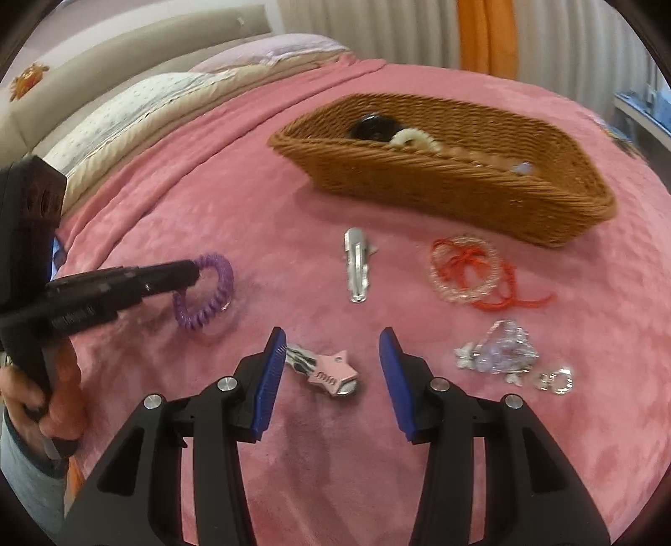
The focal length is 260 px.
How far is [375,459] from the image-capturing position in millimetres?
96

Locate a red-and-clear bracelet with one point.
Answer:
(469, 269)

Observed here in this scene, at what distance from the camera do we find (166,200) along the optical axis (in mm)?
303

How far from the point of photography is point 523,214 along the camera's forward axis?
0.454ft

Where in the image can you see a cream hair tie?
[412,138]

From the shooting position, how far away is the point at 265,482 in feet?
0.305

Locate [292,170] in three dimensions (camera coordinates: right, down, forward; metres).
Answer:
(-0.048, -0.116, 0.276)

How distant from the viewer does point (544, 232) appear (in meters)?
0.138

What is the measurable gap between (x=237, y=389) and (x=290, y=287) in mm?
101

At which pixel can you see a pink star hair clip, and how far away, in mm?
(326, 371), 119 mm

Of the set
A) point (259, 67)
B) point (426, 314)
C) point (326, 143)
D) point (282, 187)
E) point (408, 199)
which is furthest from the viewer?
point (259, 67)

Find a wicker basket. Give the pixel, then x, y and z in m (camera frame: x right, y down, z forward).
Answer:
(462, 185), at (0.083, -0.057, 0.146)

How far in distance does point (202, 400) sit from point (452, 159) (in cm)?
17.0

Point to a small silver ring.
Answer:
(556,377)

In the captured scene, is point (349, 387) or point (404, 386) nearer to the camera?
point (404, 386)

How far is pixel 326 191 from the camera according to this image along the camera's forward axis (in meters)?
0.235

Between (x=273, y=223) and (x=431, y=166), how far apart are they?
5.43 inches

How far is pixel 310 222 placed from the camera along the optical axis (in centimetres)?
20.9

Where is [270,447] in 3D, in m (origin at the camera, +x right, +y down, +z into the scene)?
(-0.032, 0.087, 0.105)

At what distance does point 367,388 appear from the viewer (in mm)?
120

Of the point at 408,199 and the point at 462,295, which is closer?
the point at 462,295

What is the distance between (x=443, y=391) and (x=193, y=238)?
9.65 inches

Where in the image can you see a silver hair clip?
[356, 263]
